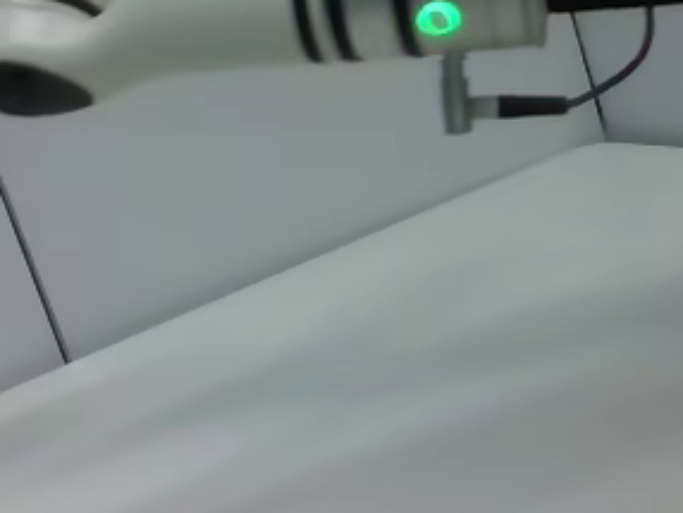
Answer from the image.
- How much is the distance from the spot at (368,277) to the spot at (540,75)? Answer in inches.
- About 8.5 inches, straight-line.
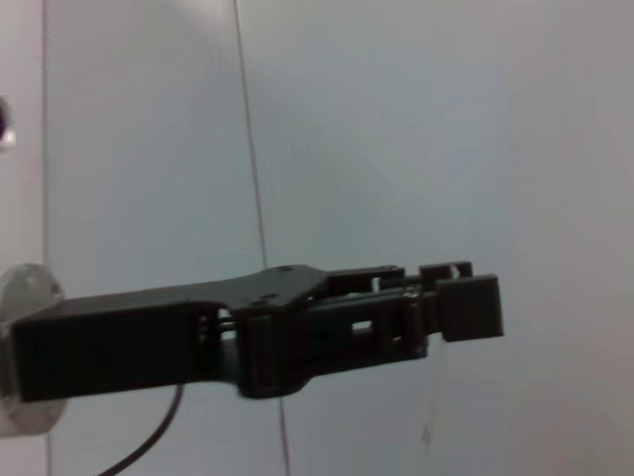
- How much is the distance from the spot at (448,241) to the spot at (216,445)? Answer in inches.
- About 13.0 inches, straight-line.
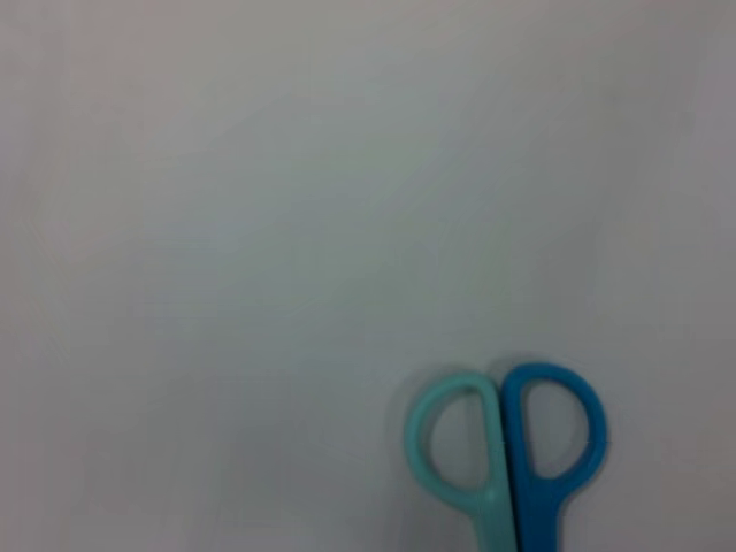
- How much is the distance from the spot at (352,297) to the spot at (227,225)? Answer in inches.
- About 1.6 inches, straight-line.
